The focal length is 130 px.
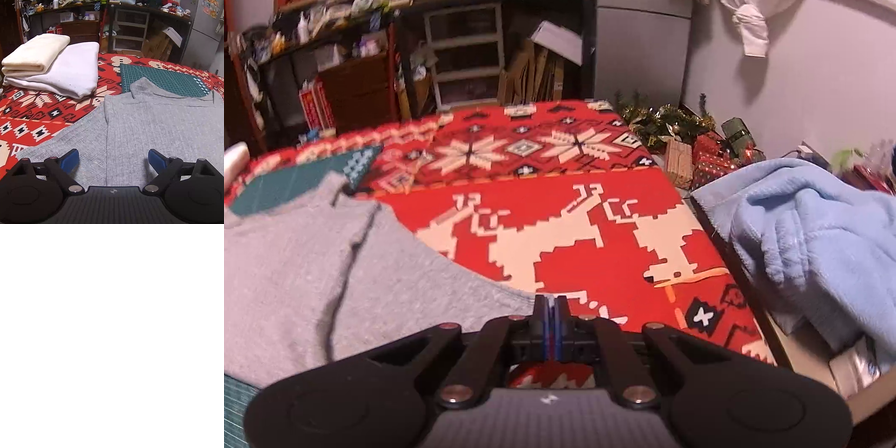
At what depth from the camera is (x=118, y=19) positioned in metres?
1.45

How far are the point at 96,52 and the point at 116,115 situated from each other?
0.770ft

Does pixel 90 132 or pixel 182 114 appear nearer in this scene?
pixel 90 132

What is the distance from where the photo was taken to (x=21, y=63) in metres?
0.23

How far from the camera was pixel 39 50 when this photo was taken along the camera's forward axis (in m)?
0.27

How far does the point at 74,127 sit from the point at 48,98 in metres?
0.11

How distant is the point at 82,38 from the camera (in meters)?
1.44

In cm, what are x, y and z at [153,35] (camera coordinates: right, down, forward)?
(55.6, -104.4, 147.4)

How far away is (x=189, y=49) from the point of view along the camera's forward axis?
51.17 inches

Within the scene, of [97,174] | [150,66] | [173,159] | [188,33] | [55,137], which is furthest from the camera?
[188,33]

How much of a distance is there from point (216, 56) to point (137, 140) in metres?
2.02

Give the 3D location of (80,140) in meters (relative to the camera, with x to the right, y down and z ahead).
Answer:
(-0.046, 0.042, 0.187)

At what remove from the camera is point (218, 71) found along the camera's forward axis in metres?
1.31

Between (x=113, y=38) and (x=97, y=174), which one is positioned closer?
(x=97, y=174)

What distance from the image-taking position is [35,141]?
18.2cm

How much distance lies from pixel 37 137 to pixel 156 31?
71.23 inches

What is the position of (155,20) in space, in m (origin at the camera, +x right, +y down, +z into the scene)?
(0.582, -1.250, 1.367)

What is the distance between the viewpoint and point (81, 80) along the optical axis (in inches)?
10.01

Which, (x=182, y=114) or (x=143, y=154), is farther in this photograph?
(x=182, y=114)

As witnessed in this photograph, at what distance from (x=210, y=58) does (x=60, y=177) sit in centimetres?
208.6

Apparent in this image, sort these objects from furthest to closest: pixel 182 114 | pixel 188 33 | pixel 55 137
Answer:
pixel 188 33, pixel 182 114, pixel 55 137

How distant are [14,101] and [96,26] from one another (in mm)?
1499

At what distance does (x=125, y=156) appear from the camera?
0.562 feet
